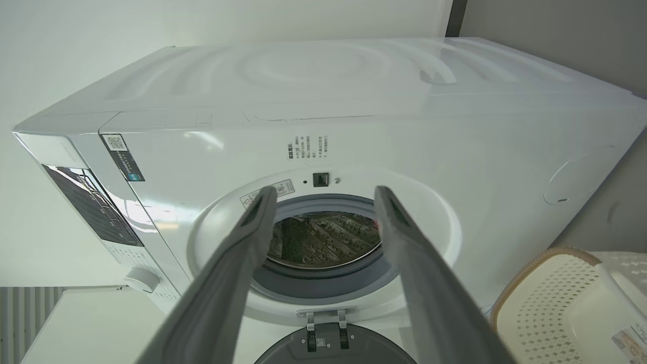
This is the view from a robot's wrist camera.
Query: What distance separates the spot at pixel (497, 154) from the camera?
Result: approx. 32.4 centimetres
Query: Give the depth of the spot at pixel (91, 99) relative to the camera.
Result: approx. 33.4 centimetres
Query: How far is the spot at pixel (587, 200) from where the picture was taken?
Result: approx. 41.8 centimetres
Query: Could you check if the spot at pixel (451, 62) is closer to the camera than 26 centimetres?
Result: no
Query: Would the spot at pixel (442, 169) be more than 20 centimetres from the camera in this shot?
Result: yes
